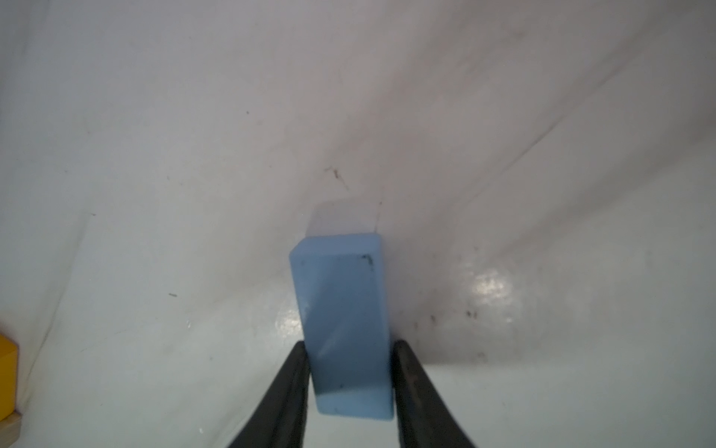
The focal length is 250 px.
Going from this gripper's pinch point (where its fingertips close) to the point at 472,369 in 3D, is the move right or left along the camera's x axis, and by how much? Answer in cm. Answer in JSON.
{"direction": "right", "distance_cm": 4.6}

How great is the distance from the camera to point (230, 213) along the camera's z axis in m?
0.10

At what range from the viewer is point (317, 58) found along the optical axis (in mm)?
76

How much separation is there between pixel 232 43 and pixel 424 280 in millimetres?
98

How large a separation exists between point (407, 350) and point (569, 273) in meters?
0.06

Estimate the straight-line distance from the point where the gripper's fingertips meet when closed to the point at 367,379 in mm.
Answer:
13

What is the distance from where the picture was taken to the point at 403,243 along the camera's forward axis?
0.09 meters

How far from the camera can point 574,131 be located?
6.9cm

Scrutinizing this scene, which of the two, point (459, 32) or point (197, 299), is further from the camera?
point (197, 299)

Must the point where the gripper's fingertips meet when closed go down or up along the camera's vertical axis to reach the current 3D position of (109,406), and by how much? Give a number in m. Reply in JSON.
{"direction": "down", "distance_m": 0.052}

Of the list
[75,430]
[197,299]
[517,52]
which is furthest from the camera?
[75,430]

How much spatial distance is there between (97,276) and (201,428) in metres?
0.09

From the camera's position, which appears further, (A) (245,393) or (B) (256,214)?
(A) (245,393)

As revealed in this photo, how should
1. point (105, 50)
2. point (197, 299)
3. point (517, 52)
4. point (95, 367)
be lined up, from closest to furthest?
point (517, 52) < point (105, 50) < point (197, 299) < point (95, 367)

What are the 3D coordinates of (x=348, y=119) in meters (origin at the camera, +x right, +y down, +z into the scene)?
(0.000, -0.028, 0.080)

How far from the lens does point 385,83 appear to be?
2.95 inches

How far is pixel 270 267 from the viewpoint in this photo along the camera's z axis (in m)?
0.10

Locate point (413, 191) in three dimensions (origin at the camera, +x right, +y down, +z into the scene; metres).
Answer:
(0.021, -0.007, 0.082)

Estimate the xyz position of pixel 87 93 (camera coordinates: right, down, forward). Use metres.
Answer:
(-0.098, -0.042, 0.094)

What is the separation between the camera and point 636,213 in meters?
0.07

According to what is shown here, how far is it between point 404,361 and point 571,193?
2.75 inches

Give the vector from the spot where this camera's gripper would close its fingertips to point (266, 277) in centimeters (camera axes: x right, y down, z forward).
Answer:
(-3.4, -2.7, 0.6)

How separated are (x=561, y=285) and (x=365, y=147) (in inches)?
3.00

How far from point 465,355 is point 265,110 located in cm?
10.9

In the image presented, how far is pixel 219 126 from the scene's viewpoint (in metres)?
0.09

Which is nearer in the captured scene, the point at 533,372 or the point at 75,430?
the point at 533,372

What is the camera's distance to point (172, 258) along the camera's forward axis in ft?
0.35
